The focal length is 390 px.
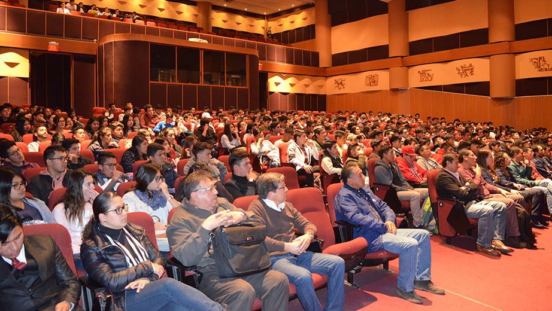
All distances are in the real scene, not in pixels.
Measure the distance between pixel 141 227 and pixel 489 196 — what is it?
13.0 feet

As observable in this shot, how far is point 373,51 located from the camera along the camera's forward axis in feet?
54.3

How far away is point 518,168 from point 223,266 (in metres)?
5.13

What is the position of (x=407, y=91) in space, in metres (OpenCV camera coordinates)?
(5.32, -2.58, 15.71)

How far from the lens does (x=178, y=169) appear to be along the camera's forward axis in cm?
462

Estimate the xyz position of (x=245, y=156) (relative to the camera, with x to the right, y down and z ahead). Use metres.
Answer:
(-0.28, 0.01, 3.51)

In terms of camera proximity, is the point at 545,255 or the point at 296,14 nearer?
the point at 545,255

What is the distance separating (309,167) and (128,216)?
3.17 m

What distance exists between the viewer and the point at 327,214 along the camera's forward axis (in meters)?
3.16

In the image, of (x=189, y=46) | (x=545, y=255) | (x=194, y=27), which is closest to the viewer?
(x=545, y=255)

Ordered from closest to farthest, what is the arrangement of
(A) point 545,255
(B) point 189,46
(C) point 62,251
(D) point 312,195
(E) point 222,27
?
(C) point 62,251, (D) point 312,195, (A) point 545,255, (B) point 189,46, (E) point 222,27

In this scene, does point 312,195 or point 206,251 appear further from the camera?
point 312,195

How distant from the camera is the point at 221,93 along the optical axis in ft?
42.1

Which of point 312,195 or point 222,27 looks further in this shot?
point 222,27

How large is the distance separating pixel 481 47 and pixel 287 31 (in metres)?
9.90

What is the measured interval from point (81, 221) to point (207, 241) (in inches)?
38.3

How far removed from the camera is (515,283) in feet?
10.6

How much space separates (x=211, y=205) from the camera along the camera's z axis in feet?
7.95

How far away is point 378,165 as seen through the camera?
463 cm

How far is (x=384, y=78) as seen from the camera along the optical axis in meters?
16.2

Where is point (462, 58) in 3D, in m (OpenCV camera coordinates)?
(6.72, -3.48, 13.99)

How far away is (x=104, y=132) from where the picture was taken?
5.19 metres

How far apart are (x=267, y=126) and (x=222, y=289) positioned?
6.10 m
